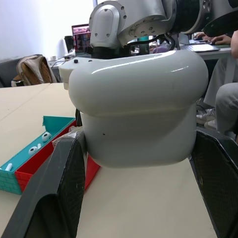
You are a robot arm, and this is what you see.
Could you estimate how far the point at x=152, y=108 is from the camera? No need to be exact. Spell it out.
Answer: eight centimetres
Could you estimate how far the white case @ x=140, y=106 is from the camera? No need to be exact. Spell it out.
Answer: seven centimetres
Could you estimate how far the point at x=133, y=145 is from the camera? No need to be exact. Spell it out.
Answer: nine centimetres
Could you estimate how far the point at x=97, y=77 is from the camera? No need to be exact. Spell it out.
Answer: seven centimetres
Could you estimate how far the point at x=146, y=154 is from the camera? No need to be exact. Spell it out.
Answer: nine centimetres
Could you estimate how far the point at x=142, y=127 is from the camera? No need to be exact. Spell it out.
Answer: eight centimetres
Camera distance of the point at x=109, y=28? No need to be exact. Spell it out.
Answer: twenty-six centimetres
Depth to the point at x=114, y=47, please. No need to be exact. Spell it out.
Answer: twenty-eight centimetres
